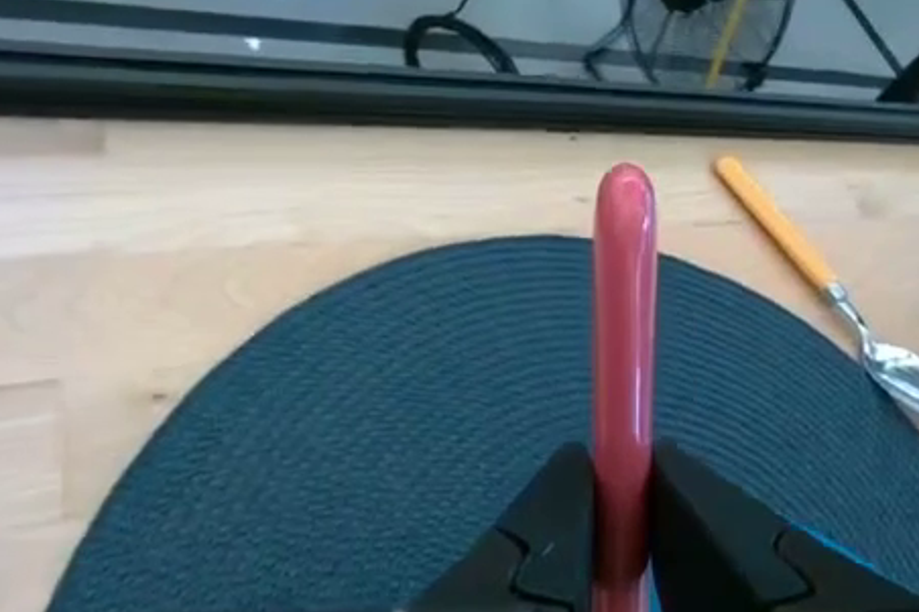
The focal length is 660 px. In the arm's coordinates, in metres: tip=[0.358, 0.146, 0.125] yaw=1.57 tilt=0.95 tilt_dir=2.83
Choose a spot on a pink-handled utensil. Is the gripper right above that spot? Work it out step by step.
Pink-handled utensil: at (627, 324)
Spot straight below the gripper: (613, 465)
Gap right in the picture: about -0.010 m (measured parallel to the ground, though from here the point appears right of the landing spot)
Gap up in the picture: about 0.011 m
Picture right, in the arm's axes = (cos(yaw), sin(yaw)) = (cos(1.57), sin(1.57)) = (0.001, 1.000)
Picture up, in the arm's axes = (-sin(yaw), cos(yaw)) = (-1.000, 0.001)
Move = gap right * picture right + gap up * picture up = -0.010 * (0.001, 1.000) + 0.011 * (-1.000, 0.001) = (-0.011, -0.010) m
Target = tip + move = (0.358, 0.146) + (-0.011, -0.010) = (0.347, 0.136) m
Distance to move = sqrt((-0.011)^2 + (-0.010)^2) = 0.015 m
Lined up (within 0.02 m)? 0.015 < 0.02, so yes
